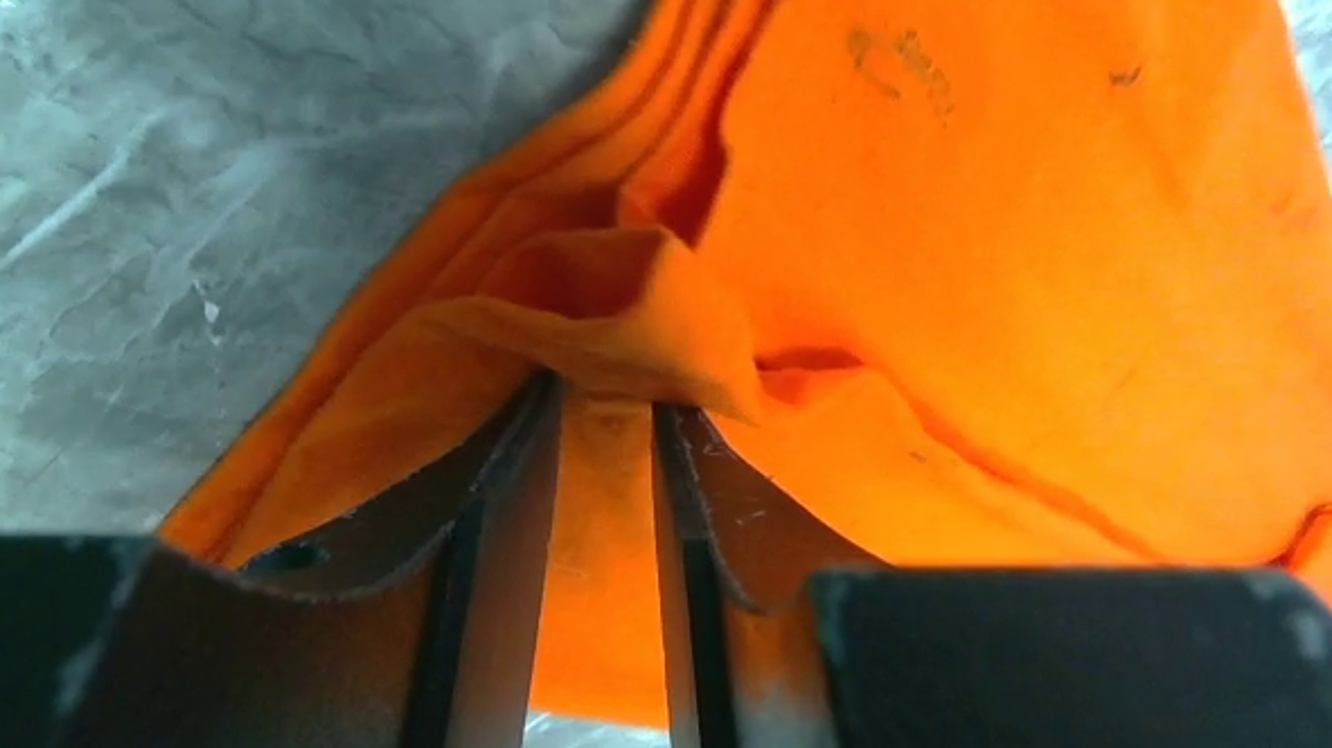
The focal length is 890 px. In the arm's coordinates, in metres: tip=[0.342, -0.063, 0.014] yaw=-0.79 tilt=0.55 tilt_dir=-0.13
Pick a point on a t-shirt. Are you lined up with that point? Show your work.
T-shirt: pixel (999, 149)
Spot straight below the gripper: (599, 394)
Error right in the picture ≈ 0.076 m
Error up in the picture ≈ 0.032 m
Picture right, in the arm's axes = (cos(yaw), sin(yaw)) = (cos(-0.79), sin(-0.79)) = (0.704, -0.710)
Picture up, in the arm's axes = (-sin(yaw), cos(yaw)) = (0.710, 0.704)
Move = error right × picture right + error up × picture up = 0.076 × (0.704, -0.710) + 0.032 × (0.710, 0.704) = (0.076, -0.031) m
Target = tip + move = (0.342, -0.063) + (0.076, -0.031) = (0.418, -0.094) m
Distance to move = √(0.076² + (-0.031)²) = 0.082 m
Lined up (within 0.02 m)? 0.082 ≥ 0.02, so no
